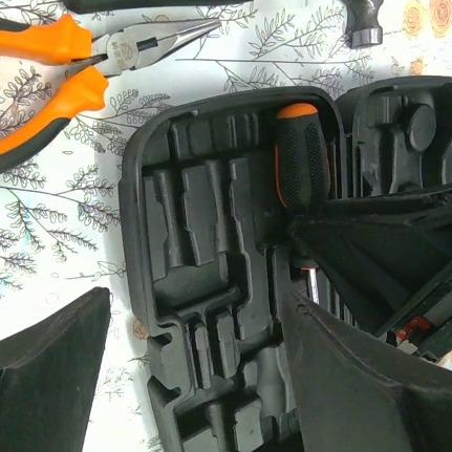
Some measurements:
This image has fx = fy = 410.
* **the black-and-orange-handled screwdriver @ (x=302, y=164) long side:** 0.061 m
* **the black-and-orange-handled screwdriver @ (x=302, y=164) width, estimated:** 0.031 m
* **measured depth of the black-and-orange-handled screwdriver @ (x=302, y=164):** 0.232 m
